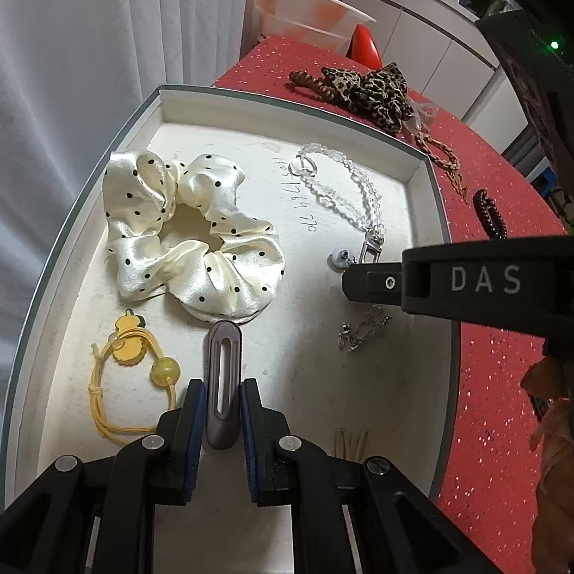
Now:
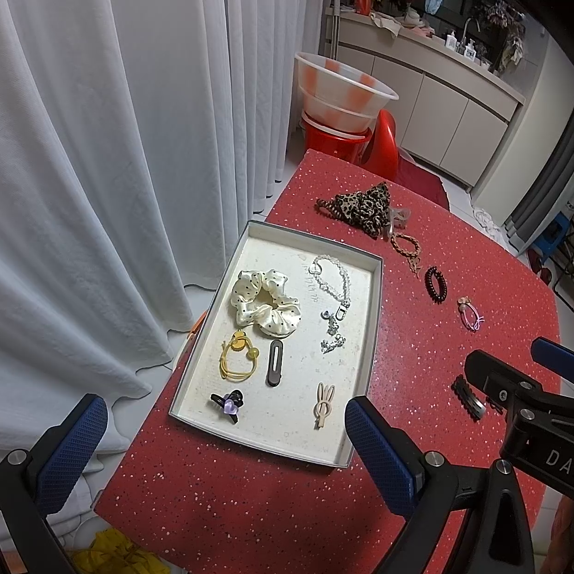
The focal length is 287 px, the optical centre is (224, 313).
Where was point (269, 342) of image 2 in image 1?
[204, 338]
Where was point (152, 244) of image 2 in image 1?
[33, 178]
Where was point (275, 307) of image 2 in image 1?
[216, 246]
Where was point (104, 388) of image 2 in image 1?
hidden
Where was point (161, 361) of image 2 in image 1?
hidden
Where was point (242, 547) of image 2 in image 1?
out of view
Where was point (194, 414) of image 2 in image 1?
hidden
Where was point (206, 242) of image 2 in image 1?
hidden
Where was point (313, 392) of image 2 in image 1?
hidden
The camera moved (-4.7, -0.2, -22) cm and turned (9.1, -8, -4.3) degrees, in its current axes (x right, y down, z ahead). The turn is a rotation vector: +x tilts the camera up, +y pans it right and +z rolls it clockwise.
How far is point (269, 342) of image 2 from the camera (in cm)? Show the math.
Same point in image 1: (204, 338)
Lens distortion: small
Without the rotation = (204, 338) rotated by (-9.1, 8, 4.3) degrees = (241, 385)
Parallax in y = 385 - 342 = 43 px
Pixels from centre = 385 - 313 = 72 px
Depth = (focal length × move down - pixels from centre × move ahead) / parallax = (287 × (-0.2) - 72 × (-22)) / 43 = (-57.4 - (-1584)) / 43 = 1526.6 / 43 = 35.5 cm
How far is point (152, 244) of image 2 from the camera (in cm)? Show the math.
Same point in image 1: (33, 178)
Lens distortion: too large to triangulate
Depth by eye ≈ 55.3 cm
